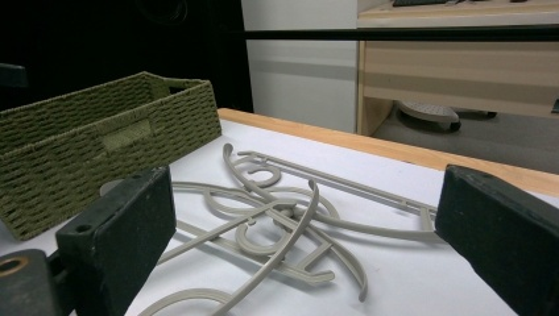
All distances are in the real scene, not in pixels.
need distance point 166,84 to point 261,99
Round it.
124 cm

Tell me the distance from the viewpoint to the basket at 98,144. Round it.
44 cm

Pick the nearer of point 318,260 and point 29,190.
point 318,260

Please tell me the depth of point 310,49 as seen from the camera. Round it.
156 cm

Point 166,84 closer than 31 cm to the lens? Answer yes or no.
no

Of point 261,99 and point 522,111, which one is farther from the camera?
point 261,99

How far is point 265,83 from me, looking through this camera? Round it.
182 cm

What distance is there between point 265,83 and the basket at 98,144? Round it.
147 cm

